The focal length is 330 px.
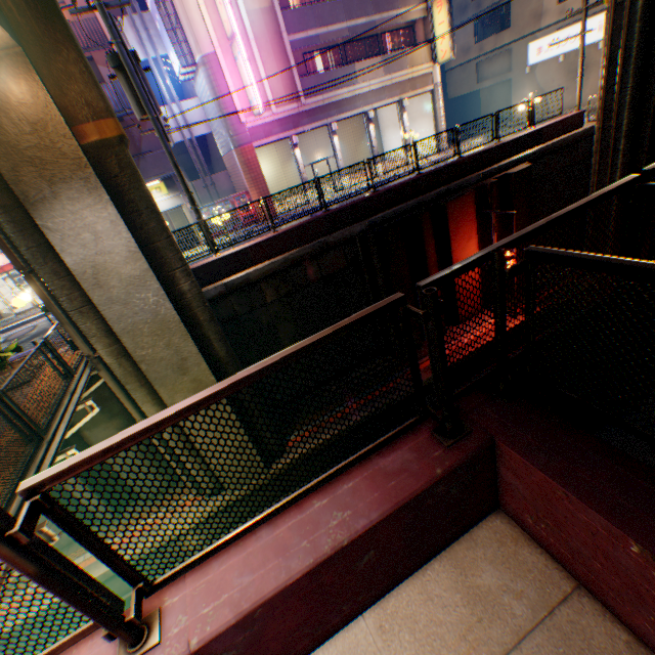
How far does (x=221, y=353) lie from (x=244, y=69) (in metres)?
16.3

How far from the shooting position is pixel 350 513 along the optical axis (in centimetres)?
233

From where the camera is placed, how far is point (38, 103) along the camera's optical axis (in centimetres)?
636

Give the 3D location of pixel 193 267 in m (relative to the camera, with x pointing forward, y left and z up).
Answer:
(11.30, 4.61, 2.07)

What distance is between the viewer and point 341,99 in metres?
21.1

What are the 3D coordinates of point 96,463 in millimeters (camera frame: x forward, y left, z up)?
(1721, 1213, -712)

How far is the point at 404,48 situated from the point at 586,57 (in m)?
13.0

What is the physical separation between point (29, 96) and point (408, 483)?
9.26m

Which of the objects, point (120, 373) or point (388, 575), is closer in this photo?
point (388, 575)

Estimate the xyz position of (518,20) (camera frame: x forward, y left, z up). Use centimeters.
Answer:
(2592, -1511, 2426)

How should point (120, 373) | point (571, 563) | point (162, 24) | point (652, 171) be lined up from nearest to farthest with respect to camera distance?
point (571, 563)
point (652, 171)
point (120, 373)
point (162, 24)

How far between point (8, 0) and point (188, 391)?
882cm

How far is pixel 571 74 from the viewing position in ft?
80.2

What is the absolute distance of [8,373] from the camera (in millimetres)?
8734

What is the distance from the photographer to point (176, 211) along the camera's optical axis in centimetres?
2222

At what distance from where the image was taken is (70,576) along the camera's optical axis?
170 centimetres

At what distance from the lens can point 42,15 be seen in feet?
20.4

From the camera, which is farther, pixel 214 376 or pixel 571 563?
pixel 214 376

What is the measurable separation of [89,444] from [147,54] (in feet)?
74.4

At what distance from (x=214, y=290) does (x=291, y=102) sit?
15283mm

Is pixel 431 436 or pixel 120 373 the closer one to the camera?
pixel 431 436

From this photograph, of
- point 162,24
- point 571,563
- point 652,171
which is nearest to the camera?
point 571,563

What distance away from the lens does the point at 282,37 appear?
1853 centimetres
